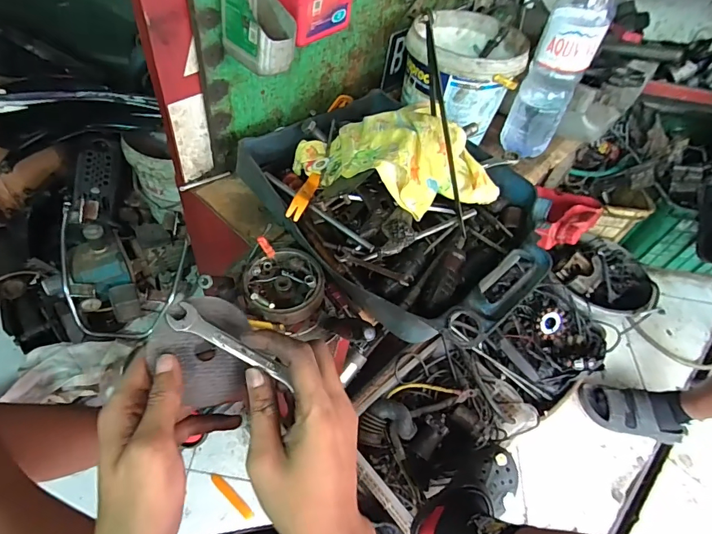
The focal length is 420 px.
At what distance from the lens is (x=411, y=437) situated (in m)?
0.969

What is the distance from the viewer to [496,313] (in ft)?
1.757

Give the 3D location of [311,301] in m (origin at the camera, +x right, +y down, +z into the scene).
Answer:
(-0.059, 0.045, 0.528)

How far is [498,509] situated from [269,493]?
74.6 cm

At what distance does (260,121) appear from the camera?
711mm

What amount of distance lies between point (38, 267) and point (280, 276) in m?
1.083

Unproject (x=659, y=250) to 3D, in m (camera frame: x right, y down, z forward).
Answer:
(1.144, -0.062, 1.695)

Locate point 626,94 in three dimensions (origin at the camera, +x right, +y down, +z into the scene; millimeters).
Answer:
(522, -337, 871)

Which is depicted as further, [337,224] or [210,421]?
[337,224]

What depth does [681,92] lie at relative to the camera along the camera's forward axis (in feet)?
4.940

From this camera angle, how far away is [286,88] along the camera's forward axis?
715mm

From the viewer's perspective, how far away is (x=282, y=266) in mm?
587

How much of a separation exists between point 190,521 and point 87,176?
110.0 centimetres

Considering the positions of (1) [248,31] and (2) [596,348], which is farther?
(2) [596,348]

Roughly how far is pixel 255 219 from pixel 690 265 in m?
1.797

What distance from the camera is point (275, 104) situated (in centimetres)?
71.7

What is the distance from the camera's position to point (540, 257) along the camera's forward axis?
601 millimetres

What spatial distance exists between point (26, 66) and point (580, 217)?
1.810m

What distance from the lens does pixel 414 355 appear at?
3.500ft

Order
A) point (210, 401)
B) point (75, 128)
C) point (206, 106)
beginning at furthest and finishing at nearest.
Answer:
point (75, 128) → point (206, 106) → point (210, 401)

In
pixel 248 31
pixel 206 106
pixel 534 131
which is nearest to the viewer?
pixel 248 31

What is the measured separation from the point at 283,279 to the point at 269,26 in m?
0.344

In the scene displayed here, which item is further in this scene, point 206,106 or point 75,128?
point 75,128
